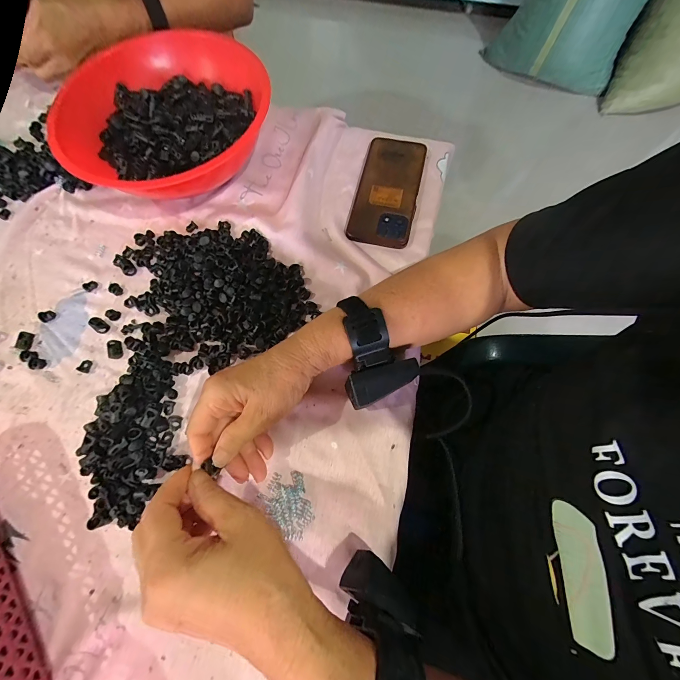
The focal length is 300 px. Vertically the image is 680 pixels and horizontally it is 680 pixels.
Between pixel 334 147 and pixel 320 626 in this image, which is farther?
pixel 334 147

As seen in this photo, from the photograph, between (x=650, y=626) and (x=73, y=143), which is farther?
(x=73, y=143)

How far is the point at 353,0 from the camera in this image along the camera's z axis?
54.94 inches

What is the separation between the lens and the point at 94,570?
10.53 inches

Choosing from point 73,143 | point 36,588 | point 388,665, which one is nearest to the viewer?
point 388,665

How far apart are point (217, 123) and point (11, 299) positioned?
12.83 inches

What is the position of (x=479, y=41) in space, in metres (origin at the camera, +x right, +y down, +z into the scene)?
(0.643, -1.373, 1.362)

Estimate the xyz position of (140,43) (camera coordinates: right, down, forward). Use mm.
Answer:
(-244, -363, 362)

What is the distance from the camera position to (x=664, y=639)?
14.8 centimetres

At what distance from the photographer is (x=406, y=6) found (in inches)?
56.11

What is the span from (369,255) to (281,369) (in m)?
0.189

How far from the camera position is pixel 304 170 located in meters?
0.376

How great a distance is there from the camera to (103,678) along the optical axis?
245 mm

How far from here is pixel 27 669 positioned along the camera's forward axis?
0.233m

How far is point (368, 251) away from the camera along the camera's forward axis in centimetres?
36.0

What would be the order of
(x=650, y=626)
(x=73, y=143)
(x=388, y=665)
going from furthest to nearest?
1. (x=73, y=143)
2. (x=388, y=665)
3. (x=650, y=626)

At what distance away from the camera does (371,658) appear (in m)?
0.178

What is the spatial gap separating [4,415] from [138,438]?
6.43 inches

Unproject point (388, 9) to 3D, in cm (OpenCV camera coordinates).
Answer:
(23.6, -162.2, 145.5)

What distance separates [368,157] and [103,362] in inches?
16.03

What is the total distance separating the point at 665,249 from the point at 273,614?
36.6cm

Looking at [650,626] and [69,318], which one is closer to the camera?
[650,626]

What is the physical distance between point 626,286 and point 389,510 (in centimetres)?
28.6
